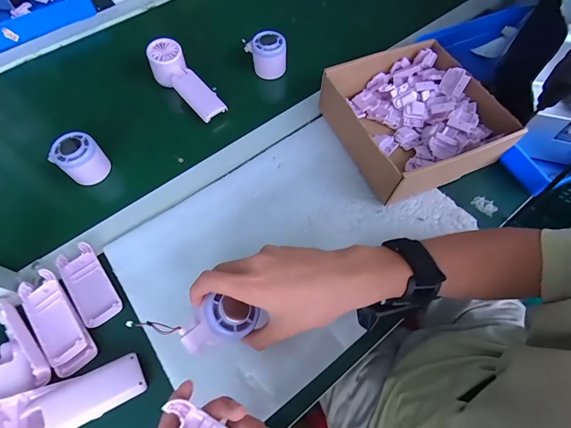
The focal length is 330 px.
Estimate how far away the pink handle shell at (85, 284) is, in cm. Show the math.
Edge pixels: (60, 254), (100, 325)
True size ≈ 9.9 cm
Size in the image = √((100 − 60)² + (325 − 254)²) = 81 px
Depth = focal length × true size / size in the image = 330 × 9.9 / 81 = 40.3 cm
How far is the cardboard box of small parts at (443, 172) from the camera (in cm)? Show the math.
Edge pixels: (370, 54), (453, 181)
True size ≈ 22.0 cm
Size in the image = √((453 − 370)² + (181 − 54)²) = 152 px
Depth = focal length × true size / size in the image = 330 × 22.0 / 152 = 47.8 cm
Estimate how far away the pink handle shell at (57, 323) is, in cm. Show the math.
Edge pixels: (23, 281), (76, 371)
True size ≈ 11.6 cm
Size in the image = √((76 − 23)² + (371 − 281)²) = 104 px
Depth = focal length × true size / size in the image = 330 × 11.6 / 104 = 36.8 cm
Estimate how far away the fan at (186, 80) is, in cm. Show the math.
Edge pixels: (151, 41), (211, 119)
True size ≈ 15.7 cm
Size in the image = √((211 − 151)² + (119 − 41)²) = 98 px
Depth = focal length × true size / size in the image = 330 × 15.7 / 98 = 52.9 cm
